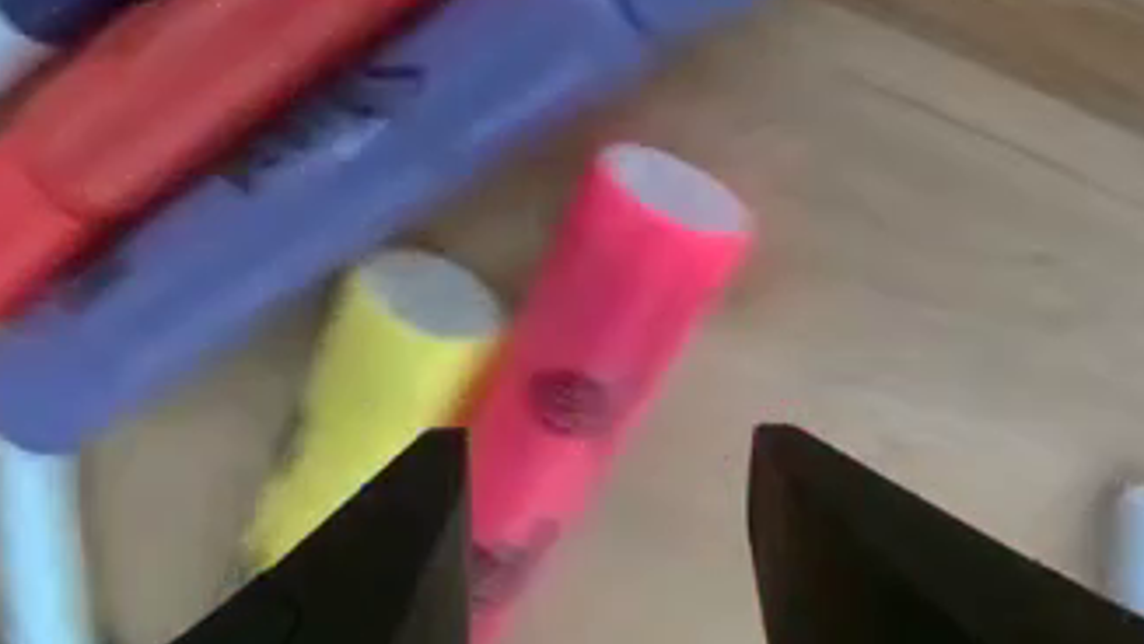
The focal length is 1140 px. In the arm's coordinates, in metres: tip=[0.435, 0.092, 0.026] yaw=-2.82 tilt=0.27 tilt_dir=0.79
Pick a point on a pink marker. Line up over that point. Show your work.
Pink marker: pixel (655, 232)
Where the gripper would land: (654, 400)
Gap right in the image: about -0.001 m
Gap up in the image: about 0.019 m
Image right, in the arm's axes = (cos(yaw), sin(yaw)) = (cos(-2.82), sin(-2.82)) = (-0.949, -0.316)
Image up, in the arm's axes = (-sin(yaw), cos(yaw)) = (0.316, -0.949)
Move = gap right * image right + gap up * image up = -0.001 * (-0.949, -0.316) + 0.019 * (0.316, -0.949) = (0.007, -0.018) m
Goal = tip + move = (0.435, 0.092) + (0.007, -0.018) = (0.442, 0.074) m
Length of the move = sqrt(0.007^2 + (-0.018)^2) = 0.019 m
Lined up to begin with (within 0.02 m)? 0.019 < 0.02, so yes
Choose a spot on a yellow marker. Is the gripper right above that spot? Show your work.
Yellow marker: pixel (414, 323)
Where the gripper would land: (654, 400)
Gap right in the image: about -0.026 m
Gap up in the image: about 0.007 m
Image right, in the arm's axes = (cos(yaw), sin(yaw)) = (cos(-2.82), sin(-2.82)) = (-0.949, -0.316)
Image up, in the arm's axes = (-sin(yaw), cos(yaw)) = (0.316, -0.949)
Move = gap right * image right + gap up * image up = -0.026 * (-0.949, -0.316) + 0.007 * (0.316, -0.949) = (0.027, 0.002) m
Goal = tip + move = (0.435, 0.092) + (0.027, 0.002) = (0.462, 0.094) m
Length of the move = sqrt(0.027^2 + 0.002^2) = 0.027 m
Lined up (within 0.02 m)? 0.027 >= 0.02, so no
